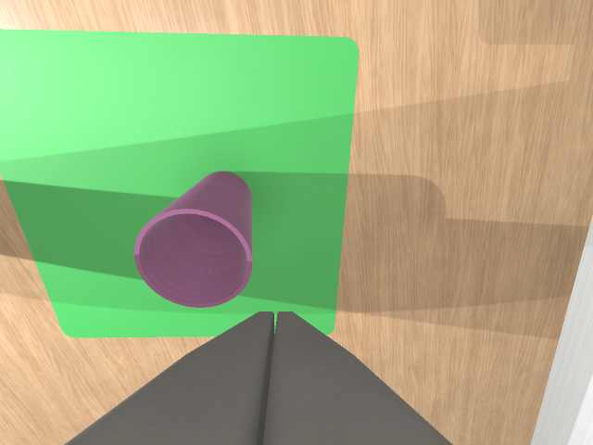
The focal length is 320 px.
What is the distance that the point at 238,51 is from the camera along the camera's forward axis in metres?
0.24

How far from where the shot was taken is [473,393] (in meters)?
0.42

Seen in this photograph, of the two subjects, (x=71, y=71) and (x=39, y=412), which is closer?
(x=71, y=71)

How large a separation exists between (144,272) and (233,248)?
0.07 meters

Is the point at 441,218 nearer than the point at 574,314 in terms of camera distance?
Yes

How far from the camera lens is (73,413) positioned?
417 millimetres

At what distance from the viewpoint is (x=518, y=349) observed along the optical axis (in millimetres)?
390

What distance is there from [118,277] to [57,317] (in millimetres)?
91

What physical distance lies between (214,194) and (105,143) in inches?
5.01

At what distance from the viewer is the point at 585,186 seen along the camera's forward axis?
0.30m

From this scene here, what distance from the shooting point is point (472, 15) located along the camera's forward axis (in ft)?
0.78

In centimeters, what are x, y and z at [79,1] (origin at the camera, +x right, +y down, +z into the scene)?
(-15.3, -15.5, 22.8)

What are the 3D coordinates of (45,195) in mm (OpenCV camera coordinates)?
(-223, -24, 288)

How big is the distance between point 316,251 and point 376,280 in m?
0.07

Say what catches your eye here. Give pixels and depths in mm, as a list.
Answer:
- cup (200, 244): 262 mm

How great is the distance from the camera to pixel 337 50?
24.5cm

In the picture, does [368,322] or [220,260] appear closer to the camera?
[220,260]

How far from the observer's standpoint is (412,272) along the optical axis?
1.104 ft
